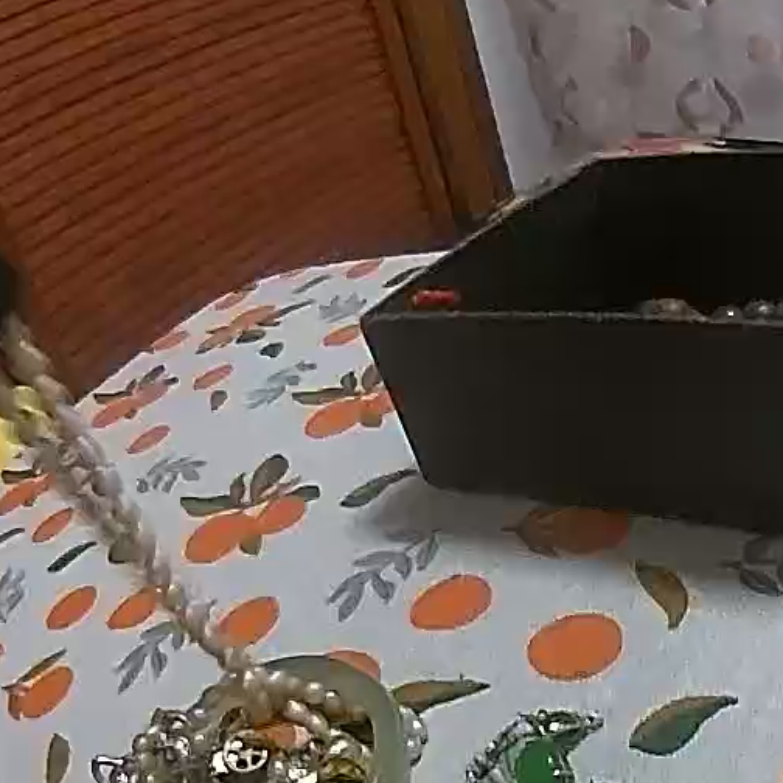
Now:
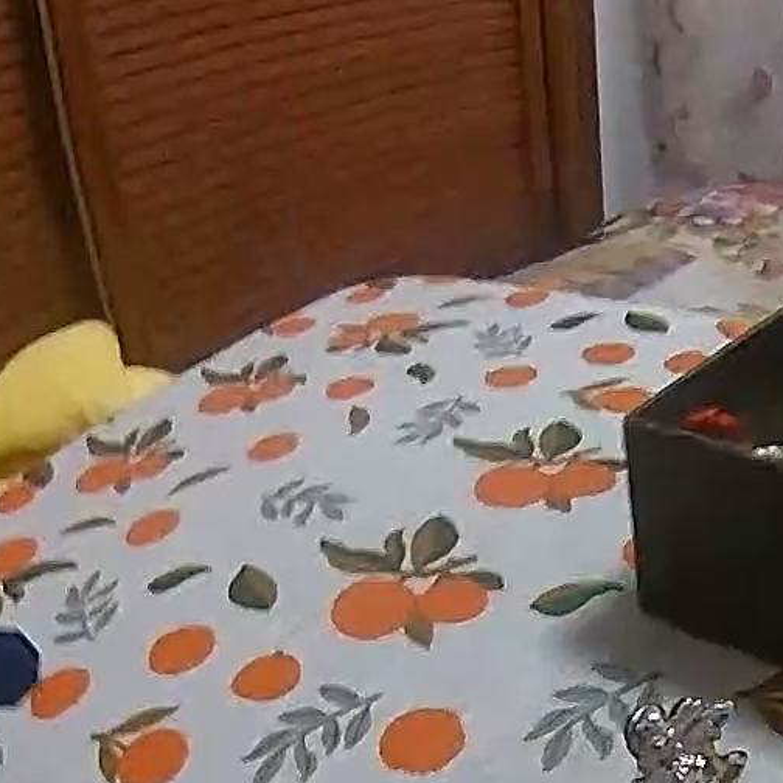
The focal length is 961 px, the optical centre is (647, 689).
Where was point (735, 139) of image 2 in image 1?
[627, 102]
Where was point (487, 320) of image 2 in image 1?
[329, 294]
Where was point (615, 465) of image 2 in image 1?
hidden
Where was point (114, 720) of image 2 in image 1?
[20, 672]
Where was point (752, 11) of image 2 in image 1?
out of view
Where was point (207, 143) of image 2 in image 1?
[99, 204]
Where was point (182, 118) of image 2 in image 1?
[71, 186]
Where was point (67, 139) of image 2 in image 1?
out of view
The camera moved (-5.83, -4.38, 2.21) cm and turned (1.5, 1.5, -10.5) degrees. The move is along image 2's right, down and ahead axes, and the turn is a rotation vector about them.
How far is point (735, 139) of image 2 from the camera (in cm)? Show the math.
In image 1: (627, 102)
Lens distortion: too large to triangulate
Depth ≈ 198.8 cm
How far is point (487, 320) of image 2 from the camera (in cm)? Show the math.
In image 1: (329, 294)
Lens distortion: too large to triangulate
Depth ≈ 40.6 cm
